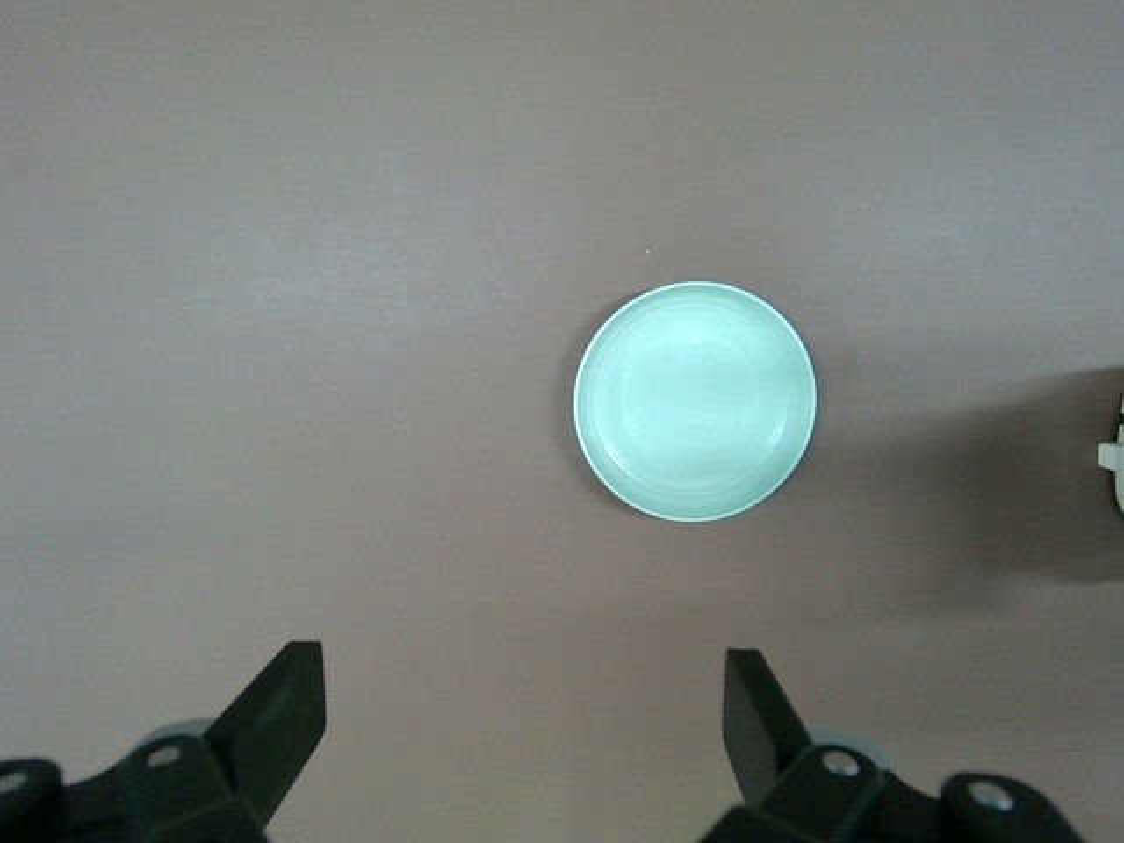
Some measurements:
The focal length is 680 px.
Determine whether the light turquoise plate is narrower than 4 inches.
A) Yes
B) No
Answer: B
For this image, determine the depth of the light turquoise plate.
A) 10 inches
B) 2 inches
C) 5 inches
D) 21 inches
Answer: D
